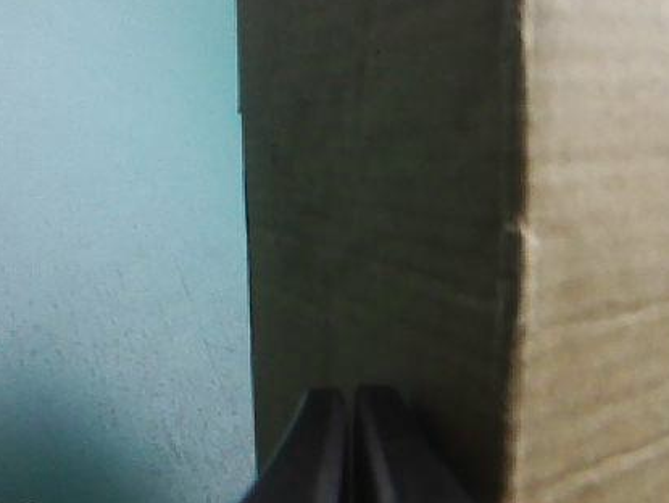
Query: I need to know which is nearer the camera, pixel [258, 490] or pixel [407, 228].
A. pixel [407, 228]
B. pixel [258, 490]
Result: B
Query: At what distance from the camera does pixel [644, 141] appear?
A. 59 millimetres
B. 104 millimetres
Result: B
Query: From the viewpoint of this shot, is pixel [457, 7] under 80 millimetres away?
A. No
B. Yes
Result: A
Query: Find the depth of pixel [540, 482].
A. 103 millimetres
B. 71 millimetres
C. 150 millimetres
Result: A
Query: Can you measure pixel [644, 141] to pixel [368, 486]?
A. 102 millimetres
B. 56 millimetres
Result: B
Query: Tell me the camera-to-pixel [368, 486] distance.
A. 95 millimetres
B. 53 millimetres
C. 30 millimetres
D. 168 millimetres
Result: A
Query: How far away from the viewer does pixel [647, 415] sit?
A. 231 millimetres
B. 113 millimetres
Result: B
